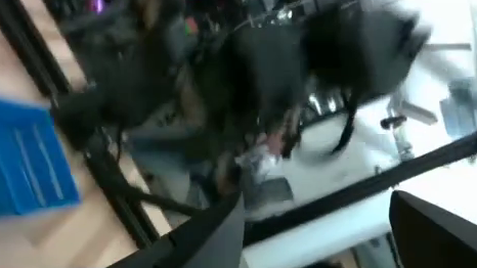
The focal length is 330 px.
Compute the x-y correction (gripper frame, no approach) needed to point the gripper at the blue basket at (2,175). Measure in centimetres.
Shift 33.6 centimeters to the left and 10.1 centimeters down.

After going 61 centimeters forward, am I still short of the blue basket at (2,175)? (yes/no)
No.

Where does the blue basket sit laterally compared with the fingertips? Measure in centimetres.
33.6 centimeters to the left or so.

